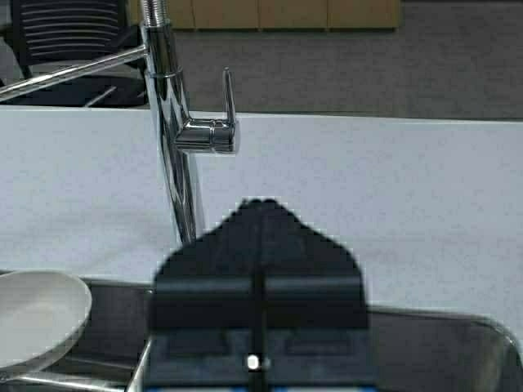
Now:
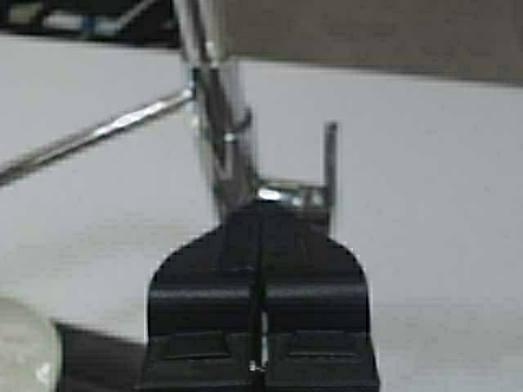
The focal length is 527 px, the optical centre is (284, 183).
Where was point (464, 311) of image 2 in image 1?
[348, 244]
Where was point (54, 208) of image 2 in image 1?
[25, 211]
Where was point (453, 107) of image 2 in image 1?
[340, 131]
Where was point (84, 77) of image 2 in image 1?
[46, 130]
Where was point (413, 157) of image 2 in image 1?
[311, 161]
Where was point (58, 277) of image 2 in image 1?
[32, 252]
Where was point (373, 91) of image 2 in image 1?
[279, 125]
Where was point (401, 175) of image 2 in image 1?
[301, 172]
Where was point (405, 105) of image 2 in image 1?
[304, 132]
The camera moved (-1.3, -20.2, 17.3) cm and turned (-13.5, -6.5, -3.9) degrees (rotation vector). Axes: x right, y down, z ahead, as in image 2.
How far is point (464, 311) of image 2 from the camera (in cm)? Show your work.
Match in image 1: (348, 244)
Lens distortion: small
Corrected for the turn = (348, 244) rotated by (13.5, 6.5, 3.9) degrees = (410, 126)
Shift in y = 126 - 311 = -185 px
Pixels from centre = 126 - 183 = -57 px
Depth = (focal length * move down - pixels from centre * move ahead) / shift = (527 * (-20.2) - (-57) * 17.3) / (-185) = (-10645.4 - (-986.1)) / (-185) = -9659.3 / (-185) = 52.2 cm
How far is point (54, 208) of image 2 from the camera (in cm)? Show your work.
Match in image 1: (25, 211)
Lens distortion: small
Corrected for the turn = (25, 211) rotated by (13.5, 6.5, 3.9) degrees = (95, 72)
Shift in y = 72 - 208 = -136 px
Pixels from centre = 72 - 183 = -111 px
Depth = (focal length * move down - pixels from centre * move ahead) / shift = (527 * (-20.2) - (-111) * 17.3) / (-136) = (-10645.4 - (-1920.3)) / (-136) = -8725.1 / (-136) = 64.2 cm
